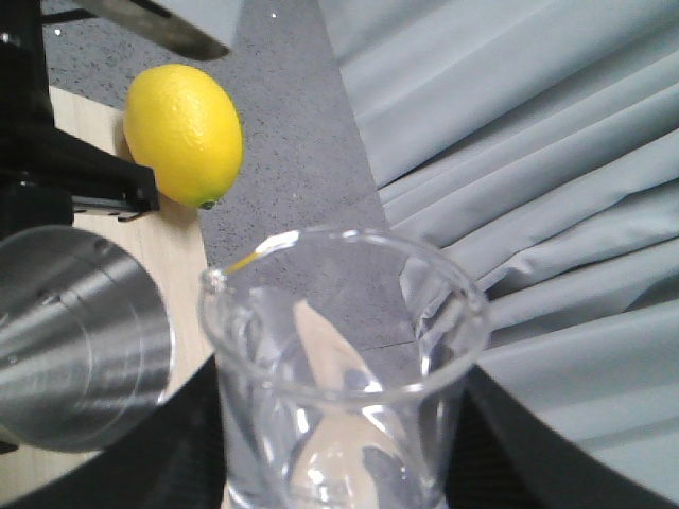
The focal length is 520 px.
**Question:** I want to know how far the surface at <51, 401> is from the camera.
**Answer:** about 5 in

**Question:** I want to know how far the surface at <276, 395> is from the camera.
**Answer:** about 3 in

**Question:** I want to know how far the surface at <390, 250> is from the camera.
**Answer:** about 4 in

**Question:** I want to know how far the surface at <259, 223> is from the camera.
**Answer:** about 17 in

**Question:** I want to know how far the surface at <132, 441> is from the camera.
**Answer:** about 3 in

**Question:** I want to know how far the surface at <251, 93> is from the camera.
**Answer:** about 20 in

